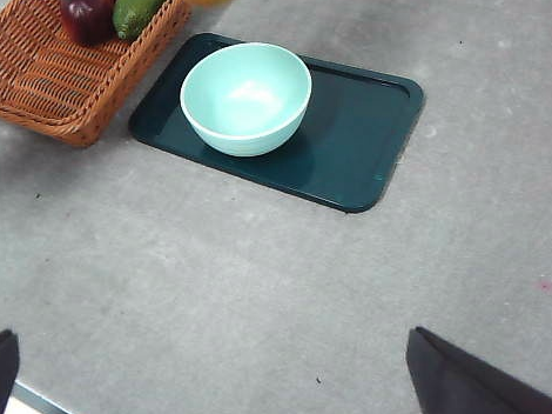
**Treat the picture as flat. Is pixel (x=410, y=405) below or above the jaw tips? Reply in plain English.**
Pixel (x=410, y=405) appears below the jaw tips in the picture.

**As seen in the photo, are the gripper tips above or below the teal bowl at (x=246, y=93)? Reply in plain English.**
The gripper tips appear below the teal bowl at (x=246, y=93) in the photo.

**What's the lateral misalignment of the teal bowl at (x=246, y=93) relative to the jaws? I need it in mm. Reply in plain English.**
With respect to the gripper tips, the lateral displacement of the teal bowl at (x=246, y=93) is 33 mm to the right.

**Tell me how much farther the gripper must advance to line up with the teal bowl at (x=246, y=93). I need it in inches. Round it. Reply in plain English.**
The gripper's remaining advance to be level with the teal bowl at (x=246, y=93) is 17 in.

